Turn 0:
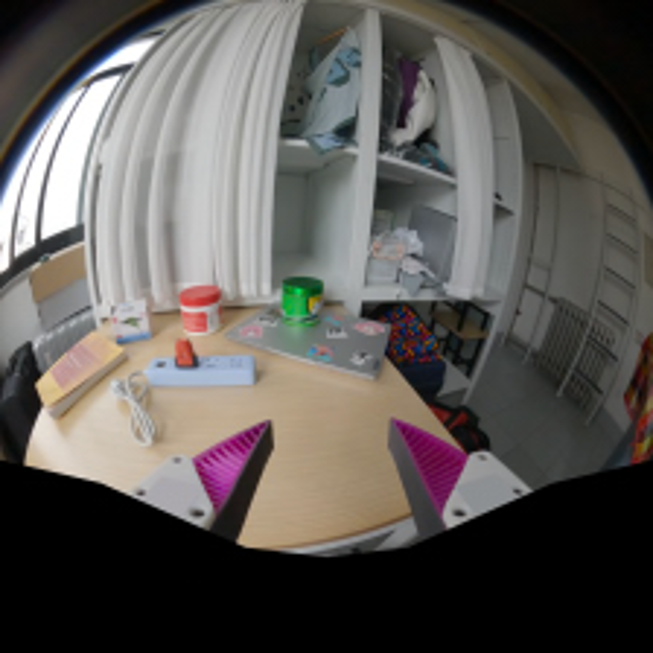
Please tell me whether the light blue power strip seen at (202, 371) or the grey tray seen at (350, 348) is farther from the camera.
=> grey tray
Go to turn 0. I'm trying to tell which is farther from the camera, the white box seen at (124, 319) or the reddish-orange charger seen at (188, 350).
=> white box
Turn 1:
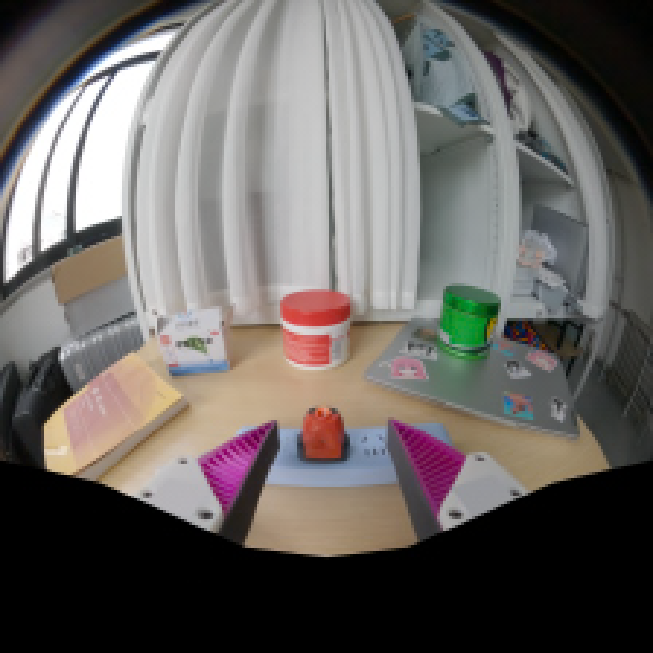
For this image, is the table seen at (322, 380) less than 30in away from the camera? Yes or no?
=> Yes.
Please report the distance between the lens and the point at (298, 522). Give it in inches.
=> 5.9
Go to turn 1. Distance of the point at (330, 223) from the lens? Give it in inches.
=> 14.3
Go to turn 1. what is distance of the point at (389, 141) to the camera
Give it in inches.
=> 11.9
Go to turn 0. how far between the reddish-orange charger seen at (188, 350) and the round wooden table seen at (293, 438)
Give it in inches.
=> 7.8
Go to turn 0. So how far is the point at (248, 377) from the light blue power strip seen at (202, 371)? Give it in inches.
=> 2.9
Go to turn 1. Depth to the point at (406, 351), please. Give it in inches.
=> 13.8
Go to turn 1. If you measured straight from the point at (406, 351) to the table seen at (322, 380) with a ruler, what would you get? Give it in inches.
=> 5.0
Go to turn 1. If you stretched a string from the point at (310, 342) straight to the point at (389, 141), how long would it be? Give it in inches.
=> 12.7
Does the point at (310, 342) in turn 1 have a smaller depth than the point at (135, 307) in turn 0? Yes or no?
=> Yes.
